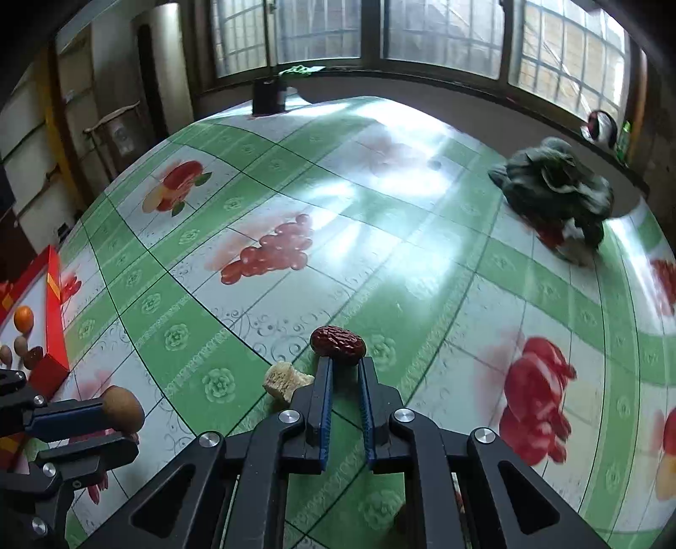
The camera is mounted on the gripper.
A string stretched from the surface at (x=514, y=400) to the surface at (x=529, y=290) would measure 9.8 centimetres.
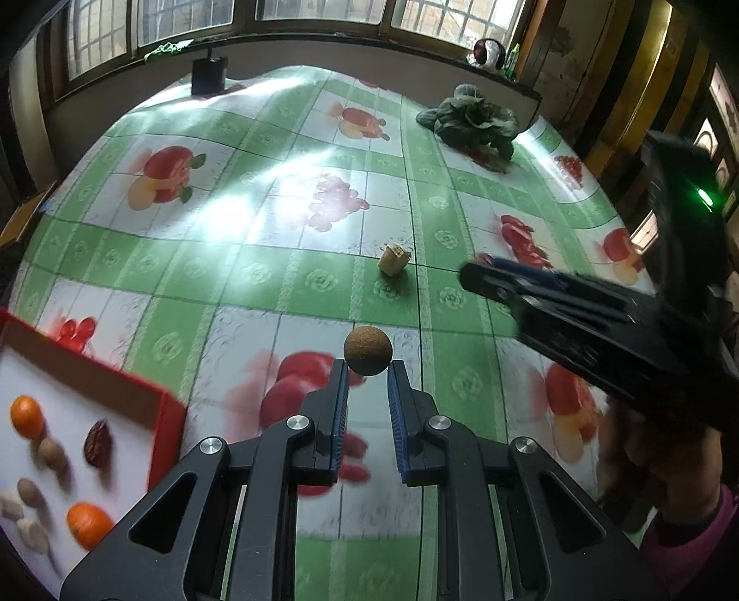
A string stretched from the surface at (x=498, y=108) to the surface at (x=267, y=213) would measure 45.2 centimetres.
